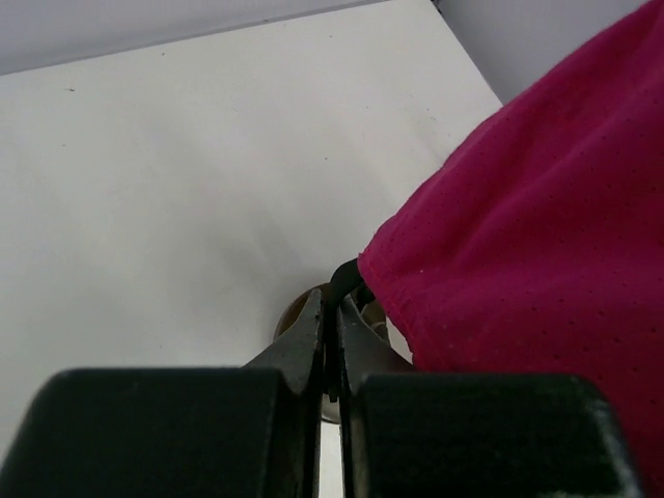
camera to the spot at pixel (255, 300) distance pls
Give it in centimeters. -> approx. 44.7 centimeters
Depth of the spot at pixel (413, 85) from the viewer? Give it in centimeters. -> approx. 65.9 centimeters
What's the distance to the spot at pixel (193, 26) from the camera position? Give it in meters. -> approx. 0.523 meters
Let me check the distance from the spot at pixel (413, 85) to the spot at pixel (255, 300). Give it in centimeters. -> approx. 44.3 centimeters
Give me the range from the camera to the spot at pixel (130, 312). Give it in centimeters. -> approx. 39.5 centimeters
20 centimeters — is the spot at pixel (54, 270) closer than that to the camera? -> no
